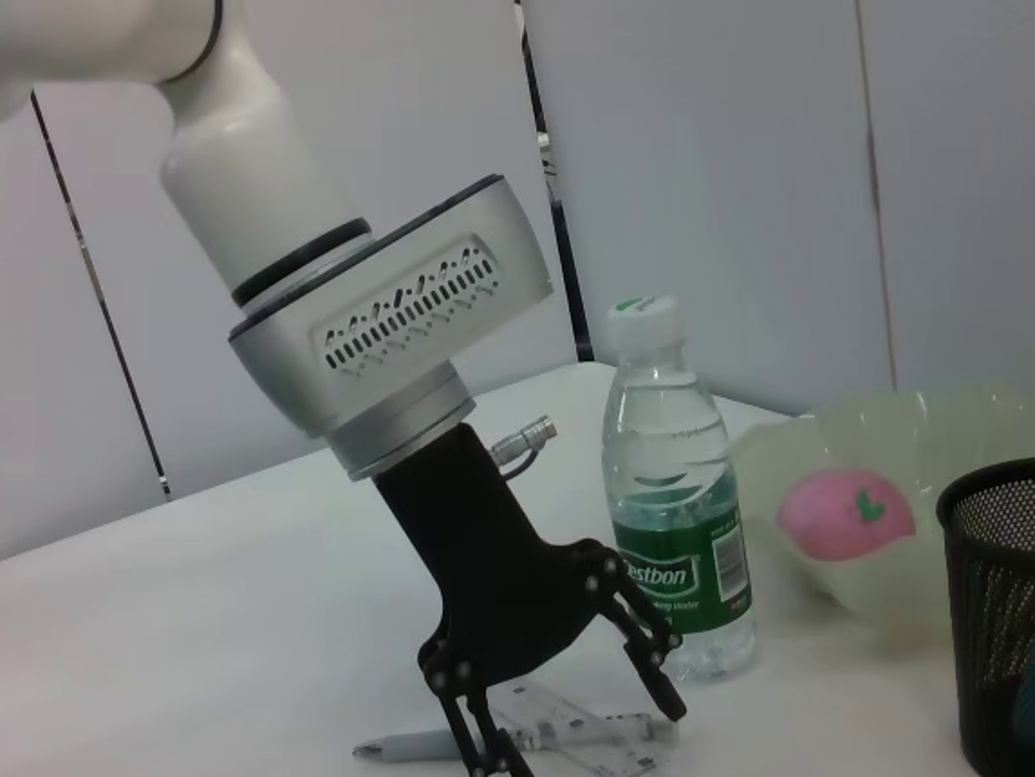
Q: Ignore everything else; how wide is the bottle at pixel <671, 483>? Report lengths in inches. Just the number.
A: 2.2
